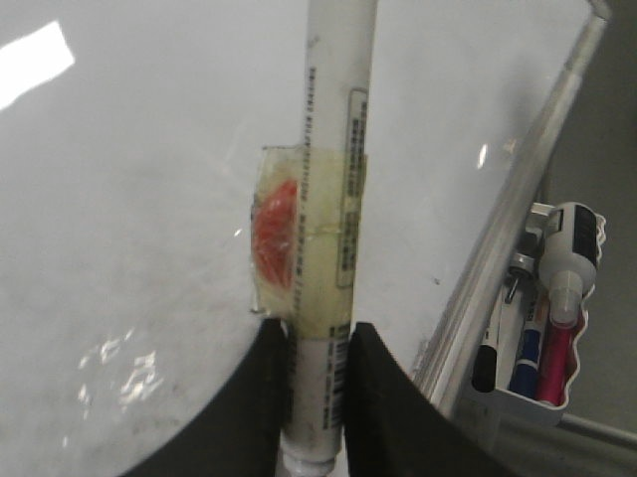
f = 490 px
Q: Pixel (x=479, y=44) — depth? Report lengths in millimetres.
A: approximately 330 millimetres
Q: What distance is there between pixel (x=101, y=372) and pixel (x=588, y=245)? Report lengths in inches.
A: approximately 14.9 inches
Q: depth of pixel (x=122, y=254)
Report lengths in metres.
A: approximately 0.161 metres
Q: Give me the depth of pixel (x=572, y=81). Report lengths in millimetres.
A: approximately 371 millimetres
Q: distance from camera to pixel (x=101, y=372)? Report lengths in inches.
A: approximately 5.8 inches
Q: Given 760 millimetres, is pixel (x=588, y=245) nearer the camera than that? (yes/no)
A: yes
